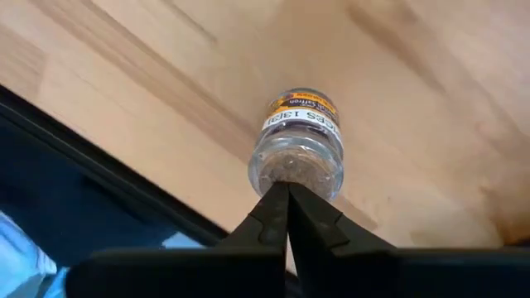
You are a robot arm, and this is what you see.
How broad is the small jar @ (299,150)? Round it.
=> 3 cm
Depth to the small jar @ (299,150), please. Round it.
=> 10 cm
